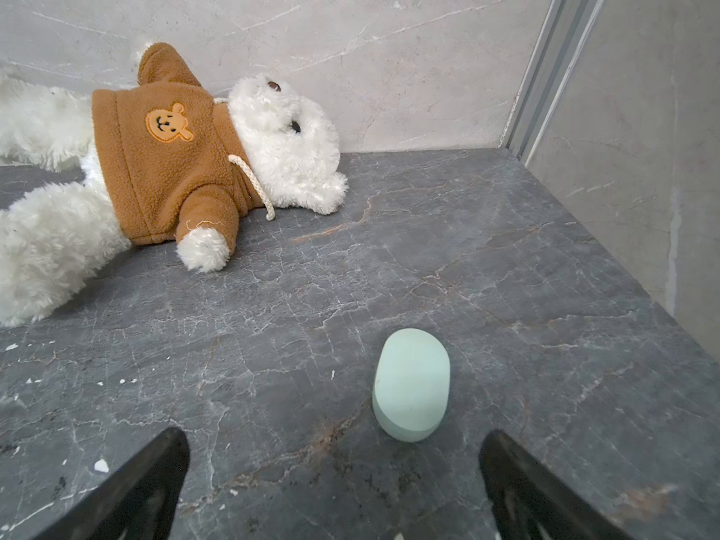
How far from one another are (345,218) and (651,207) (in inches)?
11.64

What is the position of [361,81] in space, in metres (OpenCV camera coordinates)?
(-0.001, -0.226, 0.389)

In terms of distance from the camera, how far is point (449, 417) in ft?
0.614

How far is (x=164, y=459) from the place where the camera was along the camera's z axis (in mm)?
77

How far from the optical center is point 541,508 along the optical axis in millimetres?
71

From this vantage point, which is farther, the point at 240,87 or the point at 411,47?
the point at 411,47

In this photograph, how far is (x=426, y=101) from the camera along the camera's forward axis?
41.7 centimetres

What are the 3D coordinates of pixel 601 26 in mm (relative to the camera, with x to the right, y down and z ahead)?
(261, -249, 354)

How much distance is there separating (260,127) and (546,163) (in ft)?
1.273

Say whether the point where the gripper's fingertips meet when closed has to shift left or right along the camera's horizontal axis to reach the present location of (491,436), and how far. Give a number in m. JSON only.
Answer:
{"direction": "right", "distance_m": 0.047}

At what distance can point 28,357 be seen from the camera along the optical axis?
18.9 cm

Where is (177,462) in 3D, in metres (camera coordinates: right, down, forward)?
(-0.054, 0.053, 0.085)

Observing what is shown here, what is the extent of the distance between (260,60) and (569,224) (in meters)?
0.385

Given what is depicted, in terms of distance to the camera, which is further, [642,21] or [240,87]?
[642,21]

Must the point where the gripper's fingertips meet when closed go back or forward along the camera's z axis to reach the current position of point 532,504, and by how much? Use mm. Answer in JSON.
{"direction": "back", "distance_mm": 19}

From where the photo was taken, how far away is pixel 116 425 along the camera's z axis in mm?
167

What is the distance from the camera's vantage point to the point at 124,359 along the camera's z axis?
0.193 m

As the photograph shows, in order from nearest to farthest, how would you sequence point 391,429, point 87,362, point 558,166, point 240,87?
point 391,429 < point 87,362 < point 240,87 < point 558,166

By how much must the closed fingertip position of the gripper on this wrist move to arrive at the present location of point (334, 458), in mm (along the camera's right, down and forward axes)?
(-6, 47, 72)

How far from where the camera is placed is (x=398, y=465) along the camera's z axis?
167mm

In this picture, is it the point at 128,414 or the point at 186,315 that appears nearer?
the point at 128,414

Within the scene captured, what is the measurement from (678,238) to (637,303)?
0.303 ft

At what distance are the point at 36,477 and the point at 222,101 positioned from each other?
0.915ft

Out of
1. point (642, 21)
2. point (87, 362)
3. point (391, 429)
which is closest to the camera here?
point (391, 429)

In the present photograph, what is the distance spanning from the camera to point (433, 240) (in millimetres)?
296

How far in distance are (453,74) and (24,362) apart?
502mm

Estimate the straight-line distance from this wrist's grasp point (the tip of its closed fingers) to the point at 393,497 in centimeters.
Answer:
8.9
